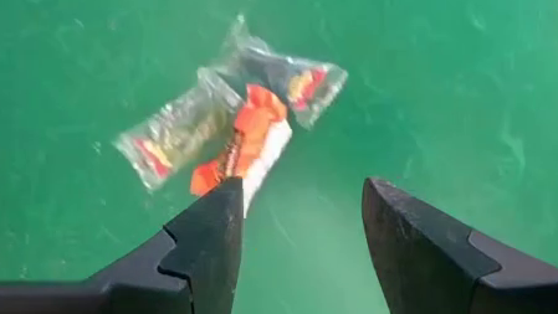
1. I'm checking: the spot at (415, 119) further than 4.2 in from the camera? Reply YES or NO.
YES.
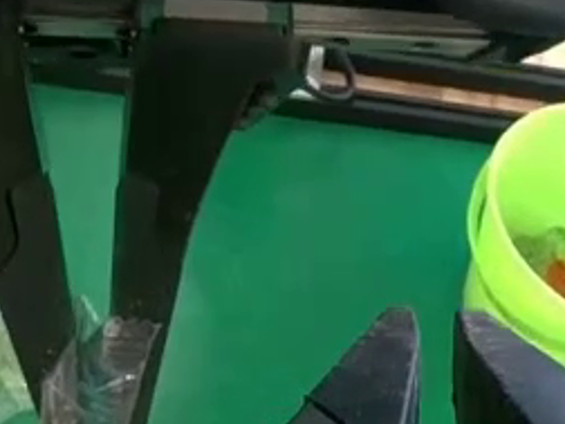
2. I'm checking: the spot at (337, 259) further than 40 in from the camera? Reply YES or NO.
NO.
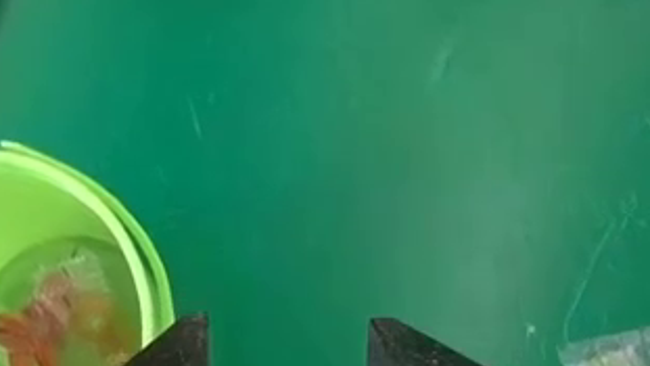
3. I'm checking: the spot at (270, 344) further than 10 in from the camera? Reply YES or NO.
YES.
